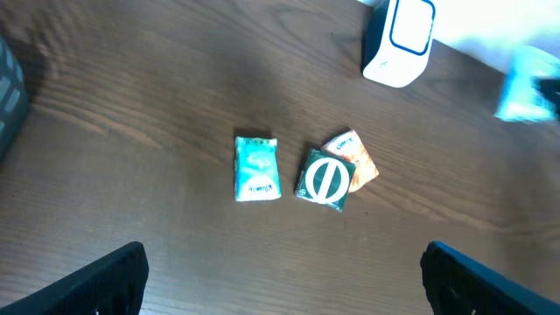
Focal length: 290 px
jaw alignment to the white barcode scanner located at x=397, y=35	right by 6.6in / up by 2.0in
the round logo located at x=335, y=165 left/right from fingers	right by 2.6in
lateral correction for the teal packet located at x=257, y=178	left
lateral move to align with the snack bag located at x=345, y=145	right by 3.4in
depth at the snack bag located at x=345, y=145	15.3in
